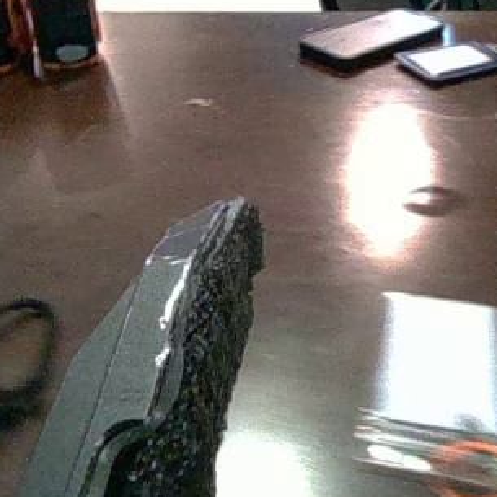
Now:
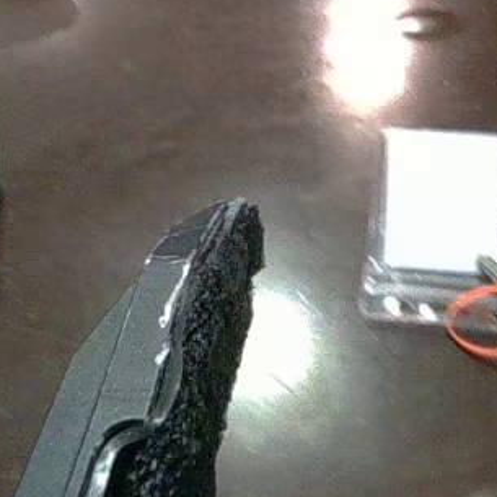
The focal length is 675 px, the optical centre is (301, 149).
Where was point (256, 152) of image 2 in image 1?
[279, 305]
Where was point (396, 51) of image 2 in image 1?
[404, 222]
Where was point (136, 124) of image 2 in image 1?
hidden
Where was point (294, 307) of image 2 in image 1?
[302, 447]
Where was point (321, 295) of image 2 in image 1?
[326, 439]
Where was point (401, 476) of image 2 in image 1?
out of view
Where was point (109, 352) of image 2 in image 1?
on the gripper
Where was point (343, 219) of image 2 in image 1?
[349, 371]
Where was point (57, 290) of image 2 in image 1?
hidden
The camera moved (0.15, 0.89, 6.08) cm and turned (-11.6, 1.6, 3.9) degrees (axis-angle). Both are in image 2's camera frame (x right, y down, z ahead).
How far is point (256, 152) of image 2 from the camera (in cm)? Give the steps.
In image 1: (279, 305)
Lens distortion: small
With the camera's turn undone = (279, 305) rotated by (11.6, -1.6, -3.9) degrees = (267, 168)
Parallax in y = 168 - 152 = 16 px
Pixels from centre = 168 - 149 = 19 px
Depth = (focal length × move down - pixels from centre × move ahead) / parallax = (675 × 0.89 - 19 × 6.08) / 16 = (600.75 - 115.52) / 16 = 485.23 / 16 = 30.3 cm
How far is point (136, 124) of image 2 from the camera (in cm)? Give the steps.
In image 1: hidden, so can't triangulate
Depth by eye ≈ 32.9 cm
